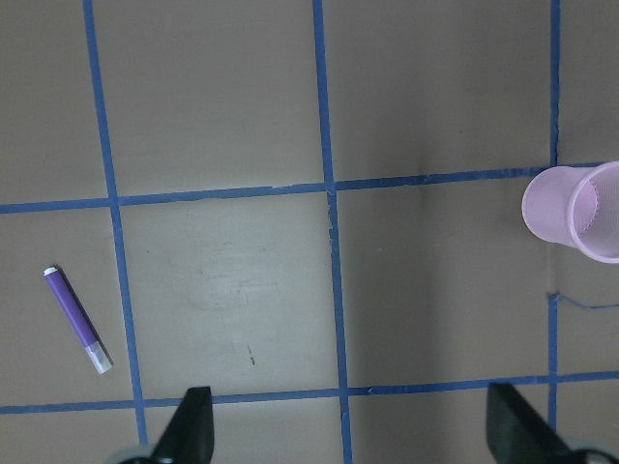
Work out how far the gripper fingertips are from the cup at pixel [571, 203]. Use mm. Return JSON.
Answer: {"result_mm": 324}
